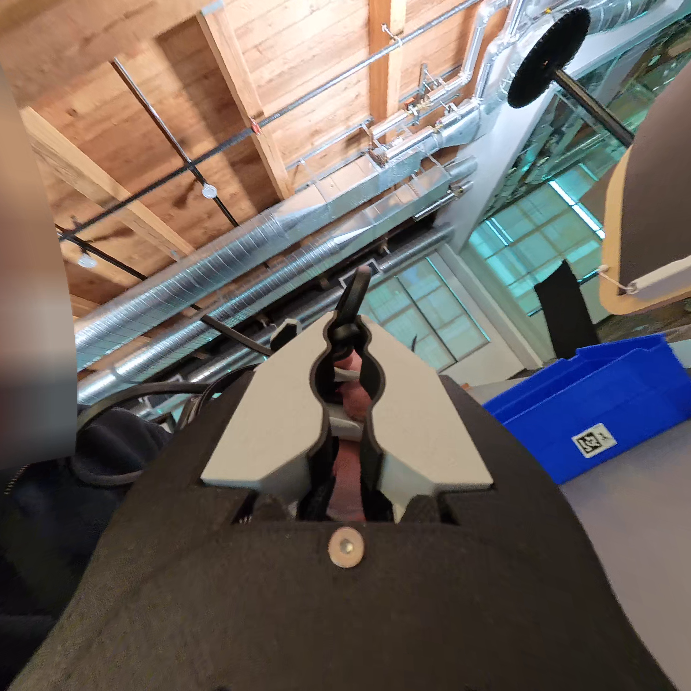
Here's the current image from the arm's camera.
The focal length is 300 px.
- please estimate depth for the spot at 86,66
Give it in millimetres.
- 1366 mm
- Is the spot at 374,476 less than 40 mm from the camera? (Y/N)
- N
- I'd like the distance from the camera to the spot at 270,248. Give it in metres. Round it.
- 3.13 m
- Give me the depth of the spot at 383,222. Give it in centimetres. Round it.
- 374 cm
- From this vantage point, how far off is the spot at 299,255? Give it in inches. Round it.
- 144 in
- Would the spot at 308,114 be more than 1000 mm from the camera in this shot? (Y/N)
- Y
